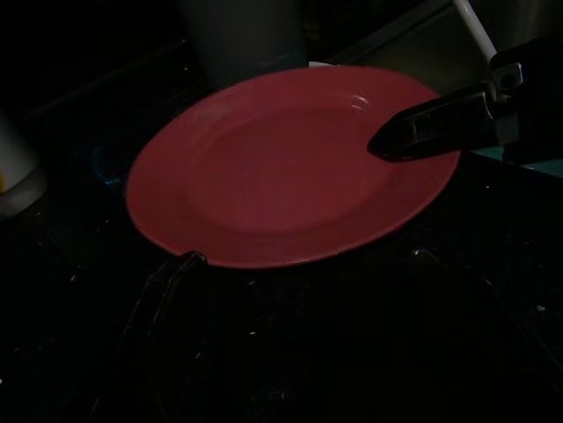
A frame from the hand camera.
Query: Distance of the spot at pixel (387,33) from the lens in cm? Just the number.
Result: 45.0
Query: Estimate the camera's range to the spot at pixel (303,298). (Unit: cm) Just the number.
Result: 17.3
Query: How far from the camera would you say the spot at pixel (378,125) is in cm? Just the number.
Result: 24.1
